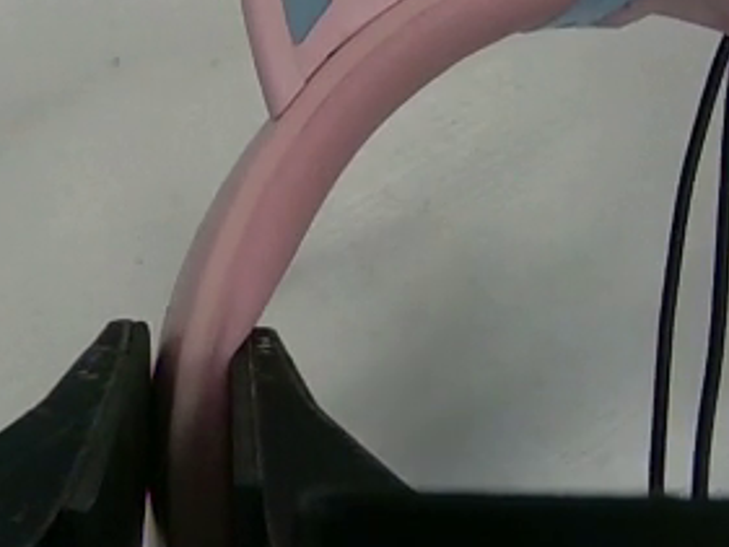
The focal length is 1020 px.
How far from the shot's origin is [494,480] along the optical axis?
0.36 metres

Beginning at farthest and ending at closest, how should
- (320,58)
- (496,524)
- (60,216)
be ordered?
1. (60,216)
2. (320,58)
3. (496,524)

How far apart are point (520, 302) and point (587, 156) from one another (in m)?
0.06

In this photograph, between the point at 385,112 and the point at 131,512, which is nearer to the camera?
the point at 131,512

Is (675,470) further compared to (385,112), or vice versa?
(675,470)

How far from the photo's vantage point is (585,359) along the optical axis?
0.37 metres

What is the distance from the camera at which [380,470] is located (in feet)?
0.30

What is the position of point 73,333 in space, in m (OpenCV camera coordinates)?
(-0.098, 0.020, 0.334)

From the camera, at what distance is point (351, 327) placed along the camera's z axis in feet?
1.16

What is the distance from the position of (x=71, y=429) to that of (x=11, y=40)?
27.7 cm

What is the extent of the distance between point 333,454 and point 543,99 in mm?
303

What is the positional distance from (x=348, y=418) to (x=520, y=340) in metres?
0.07

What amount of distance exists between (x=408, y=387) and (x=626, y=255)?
93 millimetres

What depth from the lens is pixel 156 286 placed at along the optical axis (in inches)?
13.47

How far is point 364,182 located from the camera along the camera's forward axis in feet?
1.19

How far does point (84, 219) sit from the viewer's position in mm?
339

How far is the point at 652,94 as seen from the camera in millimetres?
388

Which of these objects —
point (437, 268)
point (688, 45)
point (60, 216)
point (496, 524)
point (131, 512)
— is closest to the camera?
point (496, 524)

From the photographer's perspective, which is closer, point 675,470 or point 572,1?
point 572,1

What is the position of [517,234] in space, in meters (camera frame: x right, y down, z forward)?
(0.053, -0.014, 0.370)

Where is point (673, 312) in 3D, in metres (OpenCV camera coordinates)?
(0.104, 0.013, 0.364)

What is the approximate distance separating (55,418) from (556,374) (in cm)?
28.3

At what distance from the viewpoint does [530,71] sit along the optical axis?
0.38 m
